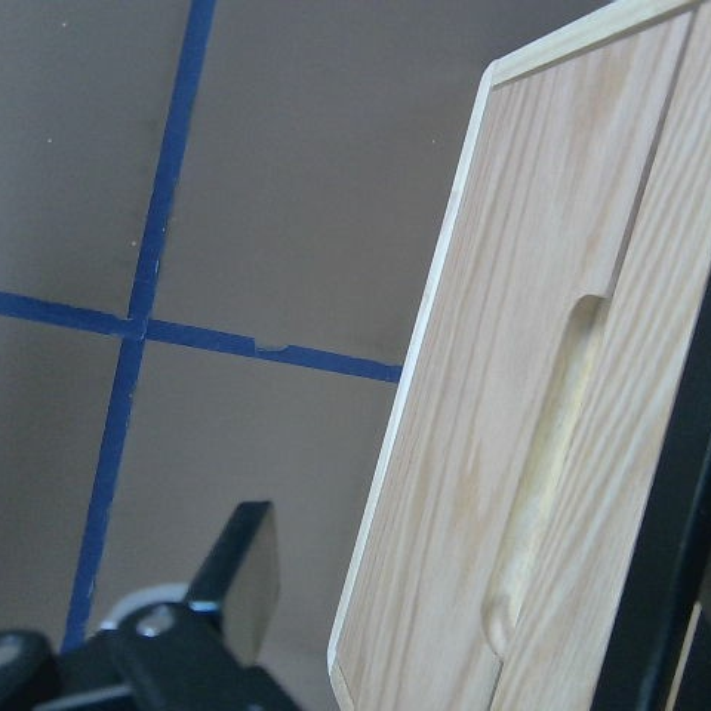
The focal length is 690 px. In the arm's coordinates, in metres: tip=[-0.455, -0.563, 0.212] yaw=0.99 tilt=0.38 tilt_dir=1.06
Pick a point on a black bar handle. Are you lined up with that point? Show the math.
Black bar handle: pixel (710, 443)
Where the gripper would land: (311, 363)
Error right in the image ≈ 0.028 m
Error up in the image ≈ 0.027 m (measured in the arm's xy plane; from this camera angle, the point appears below the landing spot)
Image right, in the arm's axes = (cos(yaw), sin(yaw)) = (cos(0.99), sin(0.99)) = (0.549, 0.836)
Image up, in the arm's axes = (-sin(yaw), cos(yaw)) = (-0.836, 0.549)
Move = error right × image right + error up × image up = 0.028 × (0.549, 0.836) + 0.027 × (-0.836, 0.549) = (-0.007, 0.038) m
Goal = tip + move = (-0.455, -0.563) + (-0.007, 0.038) = (-0.462, -0.525) m
Length of the move = √((-0.007)² + 0.038²) = 0.039 m
Lined up (within 0.02 m)? 0.039 ≥ 0.02, so no
